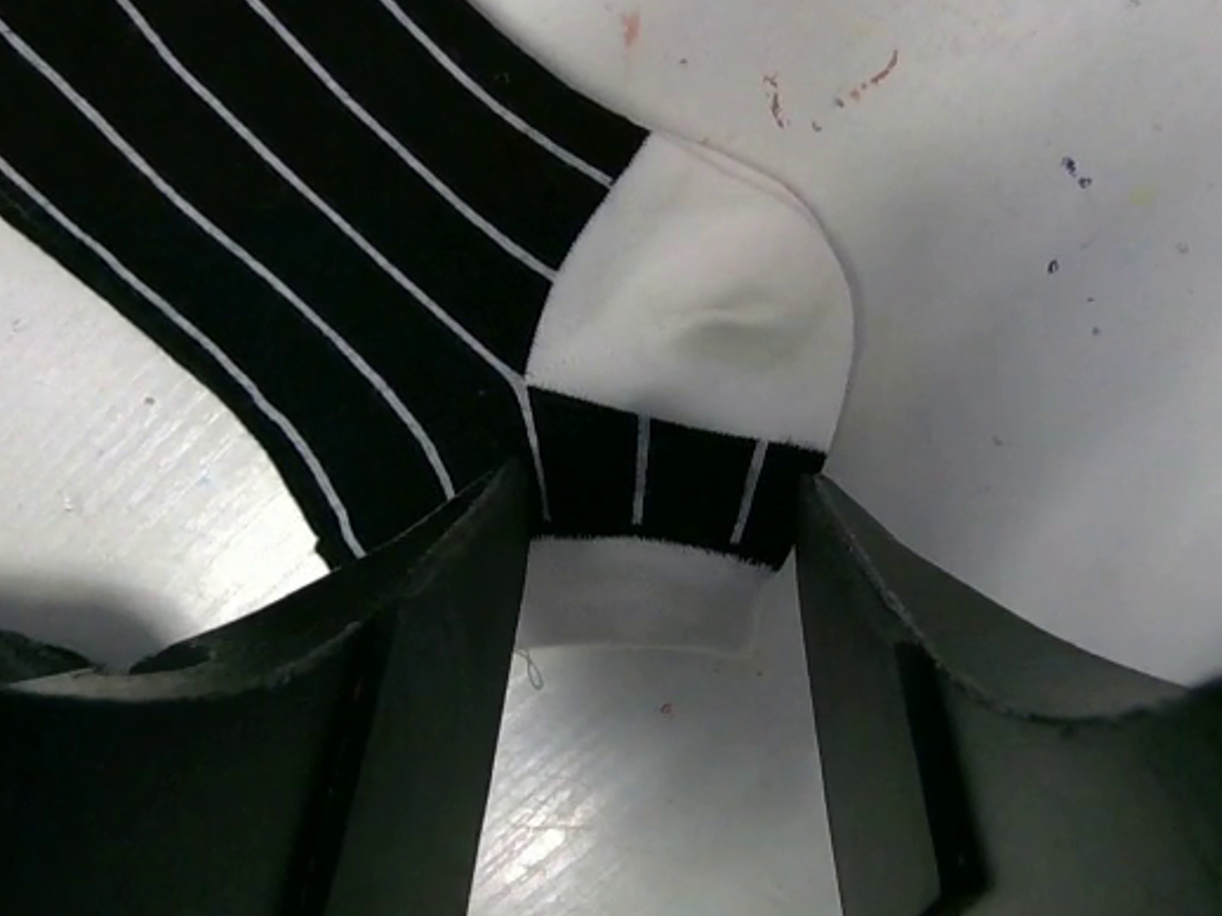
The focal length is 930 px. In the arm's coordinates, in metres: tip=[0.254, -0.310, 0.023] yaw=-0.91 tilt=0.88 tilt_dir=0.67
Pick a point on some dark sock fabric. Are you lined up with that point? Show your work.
Dark sock fabric: pixel (224, 93)
Where the gripper would land, going straight down: (660, 487)
Error right in the image ≈ -0.072 m
Error up in the image ≈ 0.064 m
Image right, in the arm's axes = (cos(yaw), sin(yaw)) = (cos(-0.91), sin(-0.91)) = (0.614, -0.790)
Image up, in the arm's axes = (-sin(yaw), cos(yaw)) = (0.790, 0.614)
Move = error right * image right + error up * image up = -0.072 * (0.614, -0.790) + 0.064 * (0.790, 0.614) = (0.006, 0.096) m
New position = tip + move = (0.254, -0.310) + (0.006, 0.096) = (0.260, -0.214) m
Distance to move = sqrt(0.006^2 + 0.096^2) = 0.096 m
Lined up (within 0.02 m)? 0.096 >= 0.02, so no
